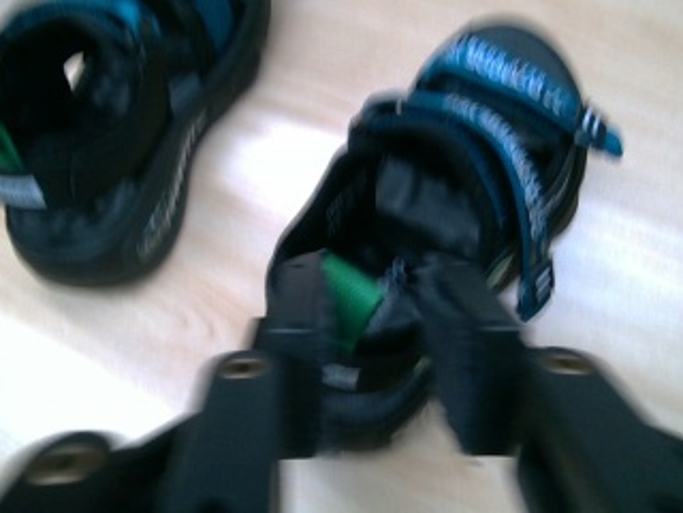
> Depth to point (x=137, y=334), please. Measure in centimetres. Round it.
About 21 cm
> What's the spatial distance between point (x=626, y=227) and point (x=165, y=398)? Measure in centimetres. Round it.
About 21 cm
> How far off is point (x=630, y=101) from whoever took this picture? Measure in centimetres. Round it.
About 23 cm
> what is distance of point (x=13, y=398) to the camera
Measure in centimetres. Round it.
About 20 cm
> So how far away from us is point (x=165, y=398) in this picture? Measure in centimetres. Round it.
About 20 cm
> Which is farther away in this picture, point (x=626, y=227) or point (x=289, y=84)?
Point (x=289, y=84)
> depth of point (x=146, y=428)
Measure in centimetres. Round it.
About 19 cm
